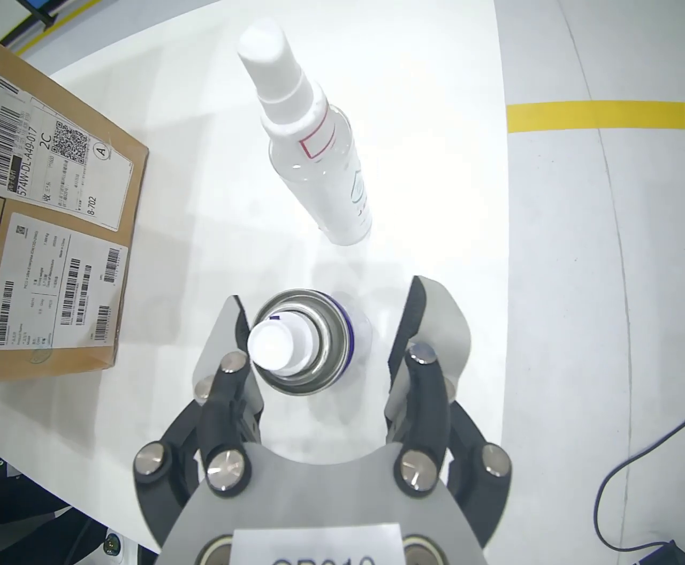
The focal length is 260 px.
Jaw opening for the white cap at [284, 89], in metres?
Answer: 0.015 metres
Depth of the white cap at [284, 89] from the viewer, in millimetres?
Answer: 80 millimetres
